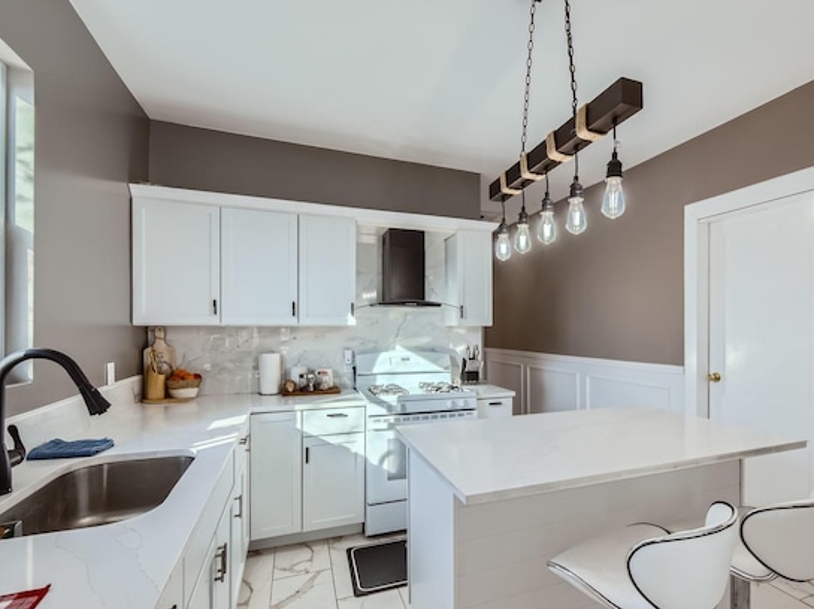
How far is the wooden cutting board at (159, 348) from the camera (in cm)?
279.3
